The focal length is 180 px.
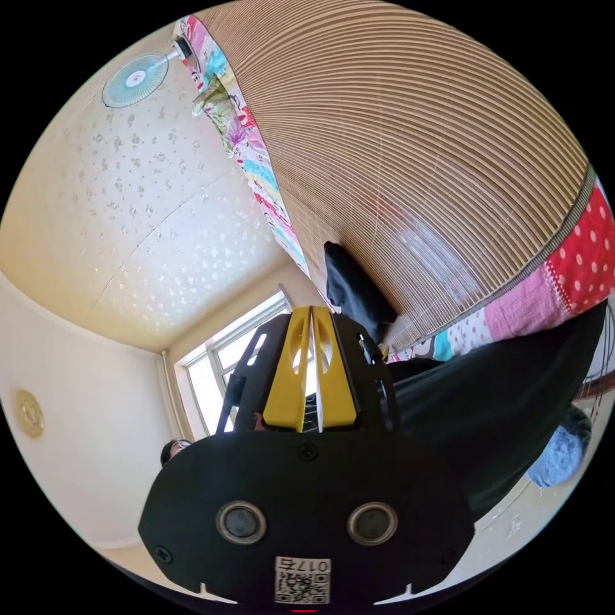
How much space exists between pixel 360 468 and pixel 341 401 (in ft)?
0.090

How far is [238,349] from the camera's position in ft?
6.756

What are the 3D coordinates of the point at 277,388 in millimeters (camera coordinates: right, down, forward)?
(-12, 30, 70)

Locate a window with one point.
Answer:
(211, 378)

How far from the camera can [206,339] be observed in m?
1.919

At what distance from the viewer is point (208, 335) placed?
1.923 meters

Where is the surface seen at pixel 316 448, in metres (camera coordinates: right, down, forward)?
(0.003, 0.040, 0.045)

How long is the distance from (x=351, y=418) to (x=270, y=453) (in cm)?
3.2

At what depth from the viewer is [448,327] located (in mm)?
236

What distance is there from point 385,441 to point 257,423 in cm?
4.5

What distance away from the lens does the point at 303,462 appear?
0.042 meters

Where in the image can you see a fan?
(134, 81)

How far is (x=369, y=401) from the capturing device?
0.064m

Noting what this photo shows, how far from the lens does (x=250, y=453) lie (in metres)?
0.043

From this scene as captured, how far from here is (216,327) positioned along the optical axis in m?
1.927

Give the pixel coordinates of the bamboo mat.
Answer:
(417, 147)
